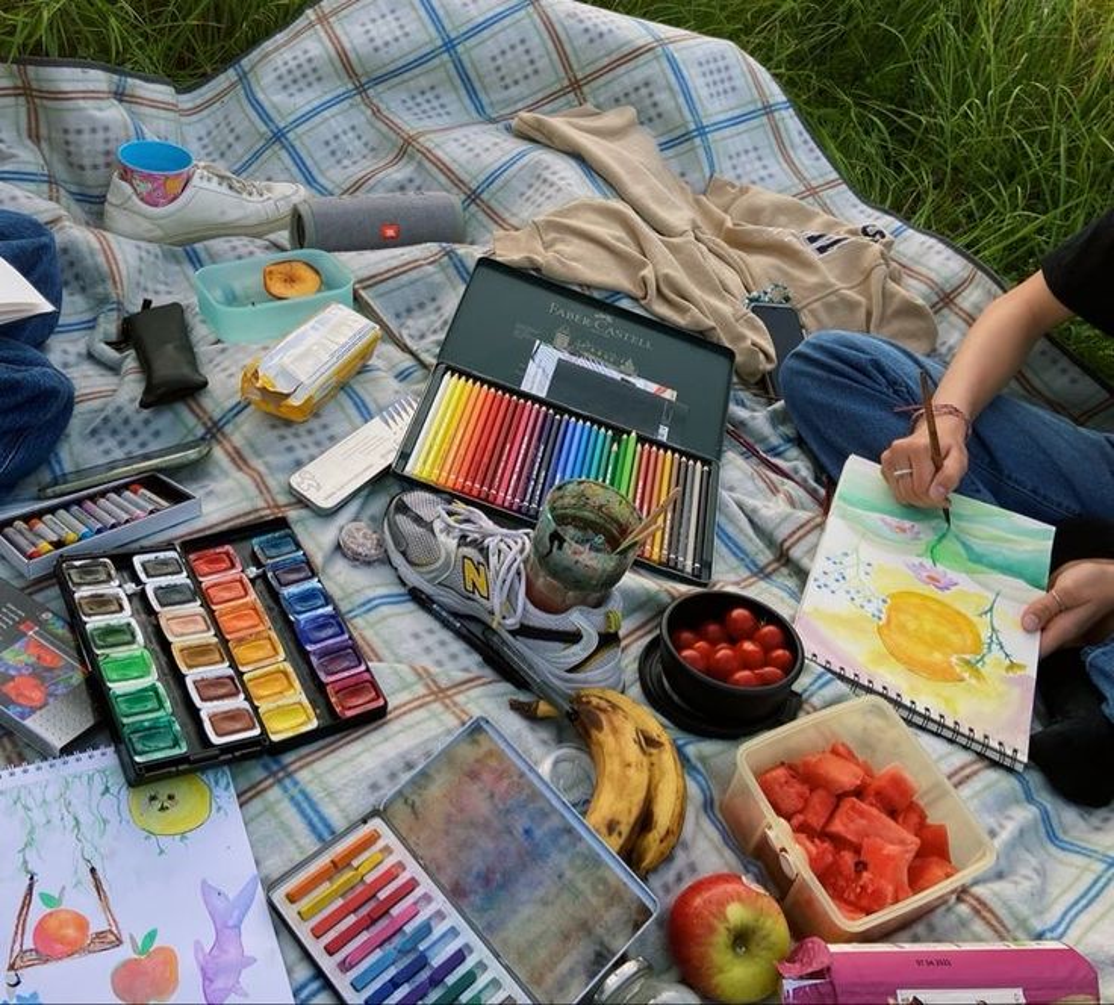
Could a parallel gripper set to 0.1 m close around the open notebook at [931, 610]?
A) No B) Yes
A
For a 0.5 m opening, is the oil pastel set at [465, 889] narrow enough?
A) Yes B) No
A
need width of the new balance sneaker at [498, 592]
A) 0.22 m B) 0.10 m
B
Tell me how wide the white sneaker at [203, 208] is.
A) 0.03 m B) 0.08 m C) 0.04 m D) 0.06 m
B
Wider than 0.08 m? I mean the plastic food container at [793, 863].
A) Yes B) No
A
I need the length of the new balance sneaker at [498, 592].
A) 0.34 m B) 0.24 m
B
Actual length of the pink box at [936, 973], please.
A) 0.33 m B) 0.22 m
B
